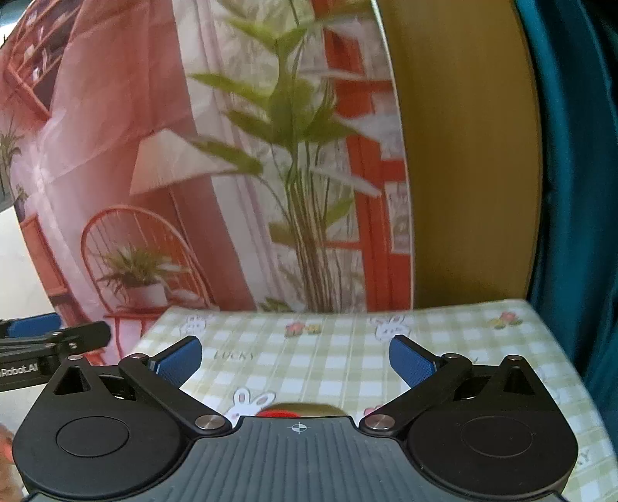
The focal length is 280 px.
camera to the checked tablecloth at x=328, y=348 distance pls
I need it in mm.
Somewhere near 550 millimeters.

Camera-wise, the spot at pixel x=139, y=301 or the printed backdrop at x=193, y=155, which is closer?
That's the printed backdrop at x=193, y=155.

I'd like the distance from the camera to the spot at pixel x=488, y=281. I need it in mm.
574 millimeters.

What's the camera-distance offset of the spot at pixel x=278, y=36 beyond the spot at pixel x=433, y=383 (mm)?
About 349 millimeters.

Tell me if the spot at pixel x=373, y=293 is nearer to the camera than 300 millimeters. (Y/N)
N

